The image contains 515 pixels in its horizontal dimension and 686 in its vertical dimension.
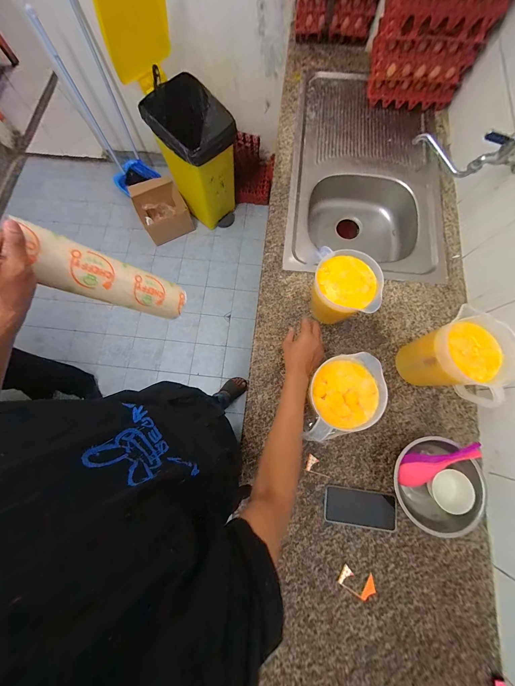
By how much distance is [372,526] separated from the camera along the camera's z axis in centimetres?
59.3

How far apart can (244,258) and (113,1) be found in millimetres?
1131

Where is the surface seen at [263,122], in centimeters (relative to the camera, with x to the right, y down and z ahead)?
(3.6, -133.1, 149.9)

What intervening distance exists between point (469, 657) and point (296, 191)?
1266 mm

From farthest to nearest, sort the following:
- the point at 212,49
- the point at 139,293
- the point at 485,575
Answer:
1. the point at 212,49
2. the point at 485,575
3. the point at 139,293

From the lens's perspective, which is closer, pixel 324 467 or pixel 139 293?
pixel 139 293

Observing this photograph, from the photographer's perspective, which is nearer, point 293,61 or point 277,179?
point 277,179

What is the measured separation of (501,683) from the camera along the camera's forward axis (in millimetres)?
527

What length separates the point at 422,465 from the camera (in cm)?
58.8

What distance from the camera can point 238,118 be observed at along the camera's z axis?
1439 mm

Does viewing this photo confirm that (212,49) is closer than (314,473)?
No

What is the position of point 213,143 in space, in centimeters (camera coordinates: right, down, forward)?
(-21.4, -98.0, 121.8)

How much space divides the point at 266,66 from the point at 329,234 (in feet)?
3.346

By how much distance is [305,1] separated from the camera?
2.890 ft

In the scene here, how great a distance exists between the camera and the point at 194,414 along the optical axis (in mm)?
482

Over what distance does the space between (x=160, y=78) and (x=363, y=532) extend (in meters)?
1.931

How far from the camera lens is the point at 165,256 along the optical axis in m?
1.709

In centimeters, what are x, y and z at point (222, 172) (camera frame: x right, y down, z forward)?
(-19.5, -94.3, 137.4)

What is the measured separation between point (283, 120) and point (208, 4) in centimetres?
68.9

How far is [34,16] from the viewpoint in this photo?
1152 millimetres

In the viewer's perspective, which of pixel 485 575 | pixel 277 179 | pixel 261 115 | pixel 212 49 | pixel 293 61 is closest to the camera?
pixel 485 575

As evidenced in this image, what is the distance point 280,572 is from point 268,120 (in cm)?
207.5

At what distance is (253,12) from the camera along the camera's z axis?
1.070 metres
